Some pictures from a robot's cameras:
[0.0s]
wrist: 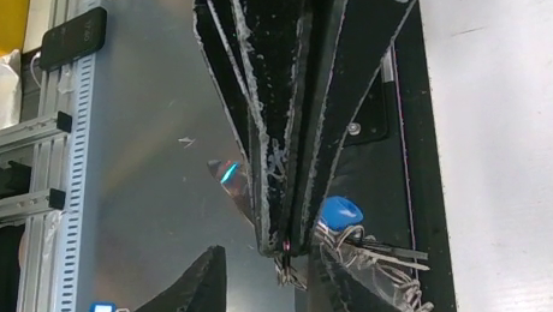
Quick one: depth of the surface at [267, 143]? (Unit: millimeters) ~127 mm
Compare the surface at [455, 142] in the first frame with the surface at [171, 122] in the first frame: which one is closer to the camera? the surface at [455, 142] in the first frame
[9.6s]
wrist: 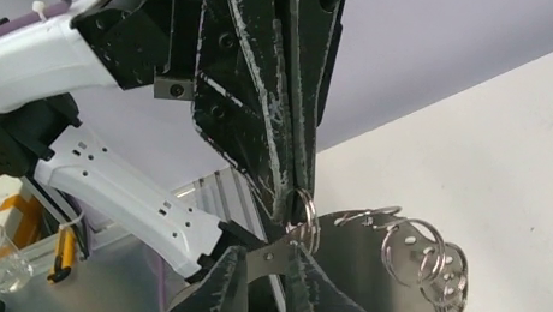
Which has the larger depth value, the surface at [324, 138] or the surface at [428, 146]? the surface at [324, 138]
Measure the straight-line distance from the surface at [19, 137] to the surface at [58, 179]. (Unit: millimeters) ~57 mm
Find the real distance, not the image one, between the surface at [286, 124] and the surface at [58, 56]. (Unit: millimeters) ~252 mm
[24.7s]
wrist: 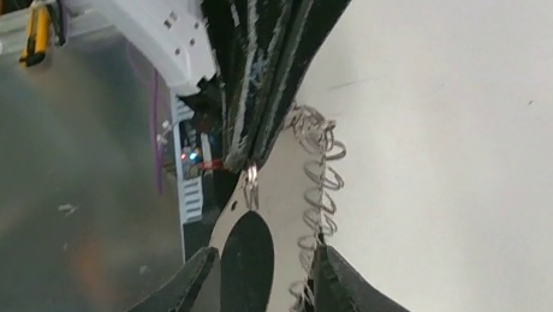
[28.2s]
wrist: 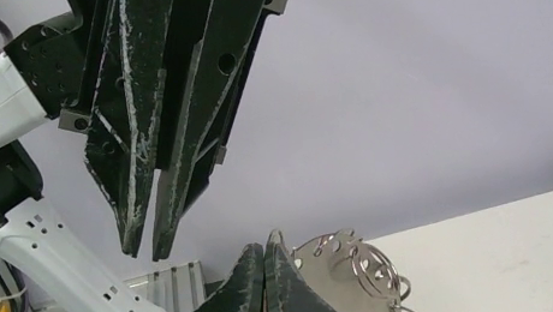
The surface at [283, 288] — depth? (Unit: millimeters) ~106 mm
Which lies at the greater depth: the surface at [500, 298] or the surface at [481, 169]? the surface at [481, 169]
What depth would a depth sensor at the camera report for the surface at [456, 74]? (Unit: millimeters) ~811 mm
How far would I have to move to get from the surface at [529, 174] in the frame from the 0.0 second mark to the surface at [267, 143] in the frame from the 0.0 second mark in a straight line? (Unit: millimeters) ~419 mm
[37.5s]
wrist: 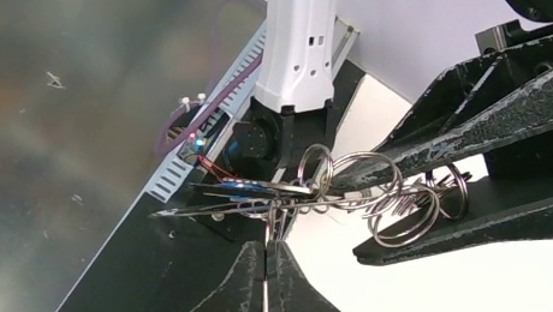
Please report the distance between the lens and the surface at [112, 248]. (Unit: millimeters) ~517 mm
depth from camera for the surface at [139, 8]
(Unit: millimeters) ~670 mm
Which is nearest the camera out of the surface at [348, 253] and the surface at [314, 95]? the surface at [314, 95]
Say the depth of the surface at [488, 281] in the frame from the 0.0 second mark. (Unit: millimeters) ~463 mm
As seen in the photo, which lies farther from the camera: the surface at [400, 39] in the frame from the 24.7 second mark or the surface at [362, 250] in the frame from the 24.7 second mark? the surface at [400, 39] in the frame from the 24.7 second mark
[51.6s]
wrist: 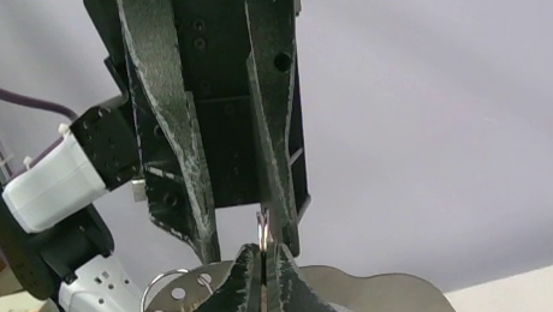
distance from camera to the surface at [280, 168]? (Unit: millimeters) ~187 mm
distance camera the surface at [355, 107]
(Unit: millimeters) ~731 mm
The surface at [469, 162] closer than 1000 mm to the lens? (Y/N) Y
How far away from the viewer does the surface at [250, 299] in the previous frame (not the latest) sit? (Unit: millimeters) ~99 mm
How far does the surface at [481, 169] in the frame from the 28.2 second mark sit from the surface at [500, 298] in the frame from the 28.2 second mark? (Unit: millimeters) ~276 mm
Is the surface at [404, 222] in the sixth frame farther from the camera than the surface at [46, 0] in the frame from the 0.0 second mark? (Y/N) N
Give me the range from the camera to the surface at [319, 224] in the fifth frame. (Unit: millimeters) ~628 mm
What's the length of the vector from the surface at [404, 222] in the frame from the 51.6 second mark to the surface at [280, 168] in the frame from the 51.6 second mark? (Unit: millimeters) ~650 mm
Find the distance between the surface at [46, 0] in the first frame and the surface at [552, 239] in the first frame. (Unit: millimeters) ~2394 mm
